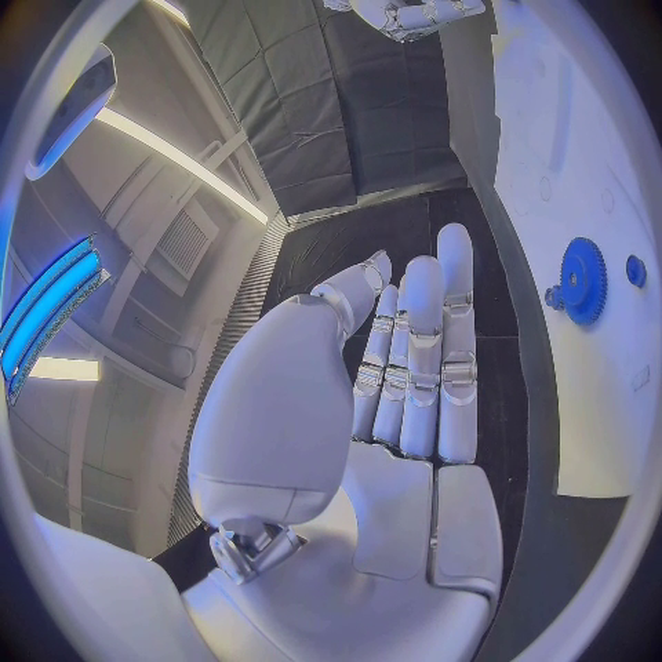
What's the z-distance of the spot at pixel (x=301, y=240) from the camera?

1.29 metres

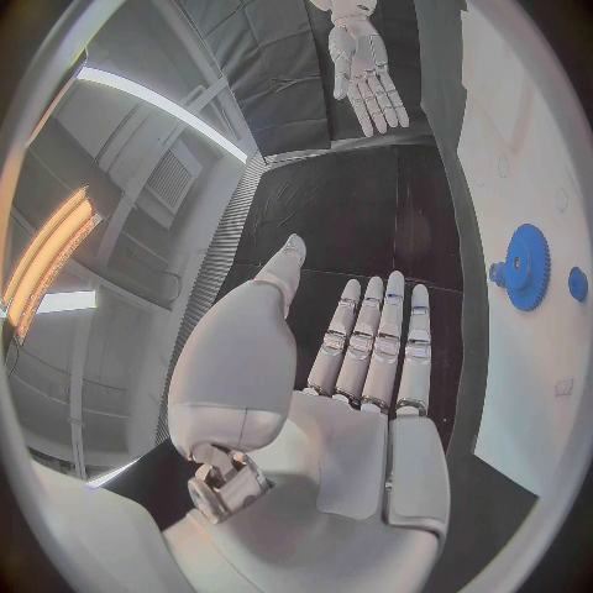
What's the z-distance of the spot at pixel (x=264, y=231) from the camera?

1.06 metres

